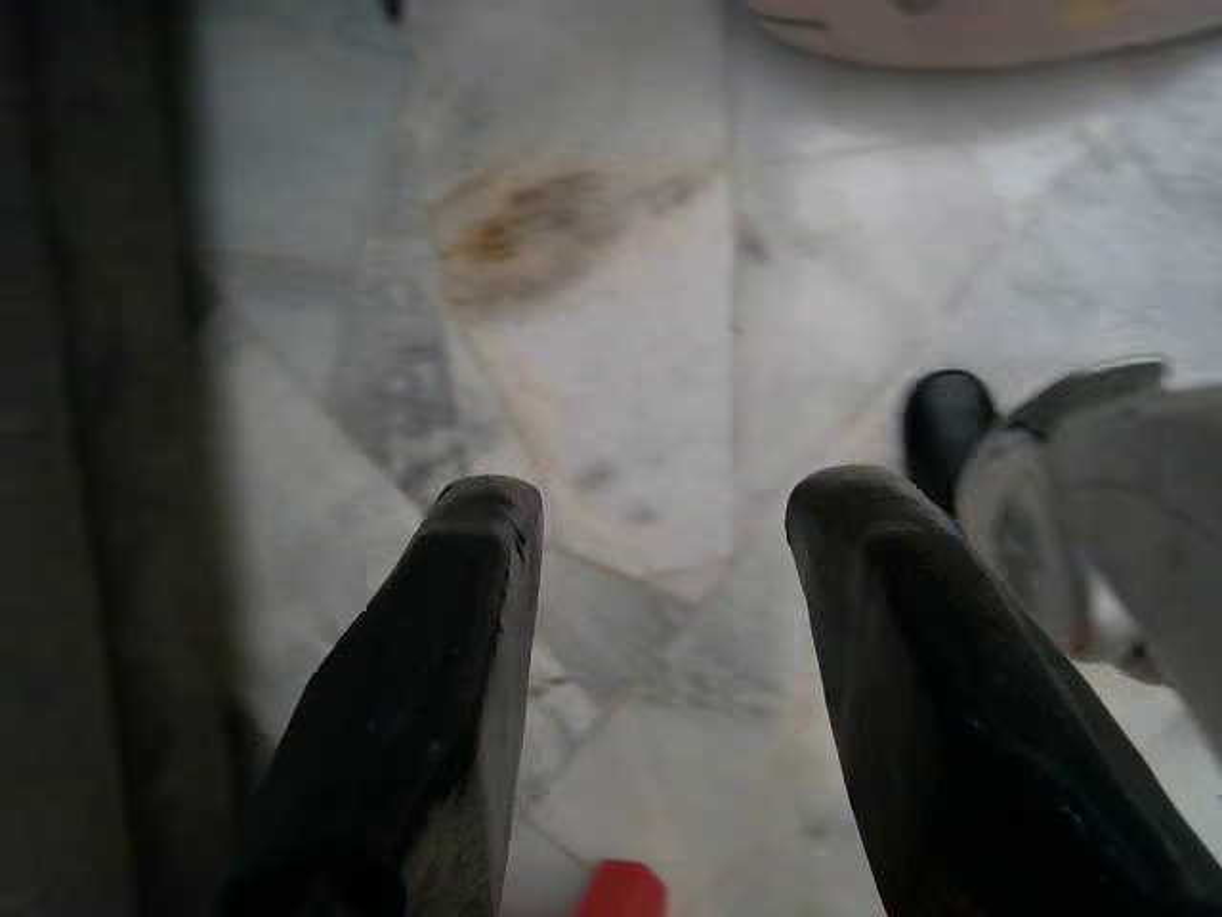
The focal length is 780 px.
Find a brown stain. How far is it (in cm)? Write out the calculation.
Location: (531, 234)
Endpoints: (441, 253), (665, 214)
Apparent span = √((665 − 441)² + (253 − 214)²) = 227 px
True span ≈ 18.8 cm
Distance from the camera = focal length × true span ÷ apparent span = 780 × 18.8 ÷ 227 = 64.6 cm
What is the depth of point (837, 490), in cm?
9.5
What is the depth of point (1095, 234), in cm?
54.8
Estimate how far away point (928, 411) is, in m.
0.570
